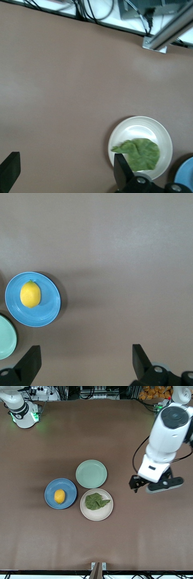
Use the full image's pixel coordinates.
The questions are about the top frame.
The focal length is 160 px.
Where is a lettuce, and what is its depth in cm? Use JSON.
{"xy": [142, 153], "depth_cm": 48.7}
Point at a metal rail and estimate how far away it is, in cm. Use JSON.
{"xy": [175, 24], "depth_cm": 37.5}
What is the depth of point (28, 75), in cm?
51.4
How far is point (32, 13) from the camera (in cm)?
53.0
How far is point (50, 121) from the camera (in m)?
0.505
